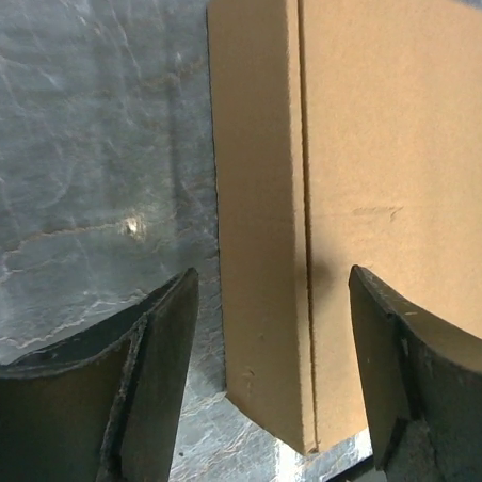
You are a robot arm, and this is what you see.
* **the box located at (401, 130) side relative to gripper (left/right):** Right
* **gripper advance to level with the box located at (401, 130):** 6.0 centimeters
